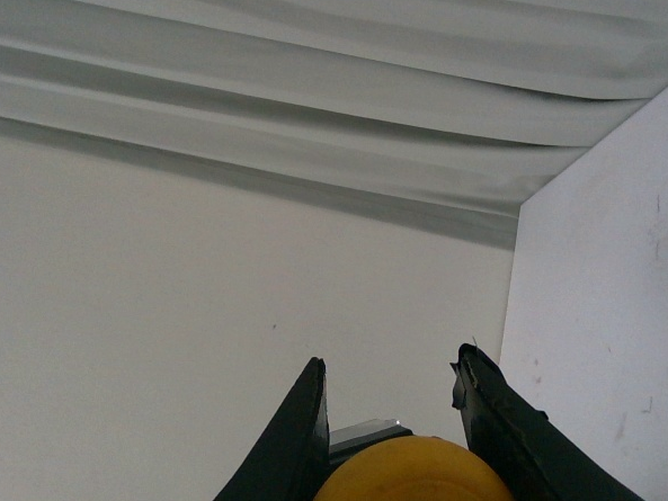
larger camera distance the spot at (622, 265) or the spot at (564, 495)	the spot at (622, 265)
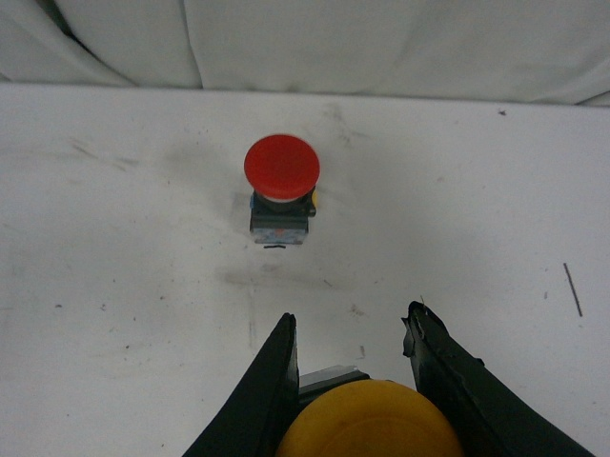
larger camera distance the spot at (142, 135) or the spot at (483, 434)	the spot at (142, 135)
